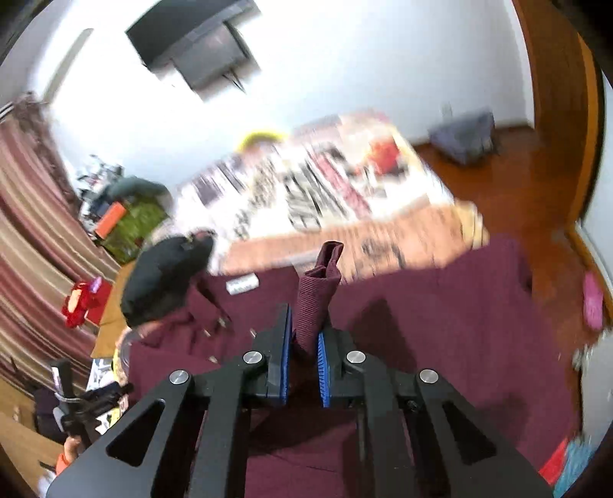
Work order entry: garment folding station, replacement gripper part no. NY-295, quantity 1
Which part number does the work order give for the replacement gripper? The part number given is NY-295.
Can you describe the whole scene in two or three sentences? A black gripper with blue tips is pinching a maroon garment laid out on a bed whose cover has a printed pattern of letters and pictures. Striped curtains hang on the left, and a dark screen is mounted on the pale wall above. On the right, a reddish-brown floor leads towards a wooden door frame.
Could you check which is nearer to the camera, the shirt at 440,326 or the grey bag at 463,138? The shirt.
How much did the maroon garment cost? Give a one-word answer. Unknown
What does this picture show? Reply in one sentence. A gripper holds up a pinched fold of a maroon garment that is spread out on a bed in a bedroom.
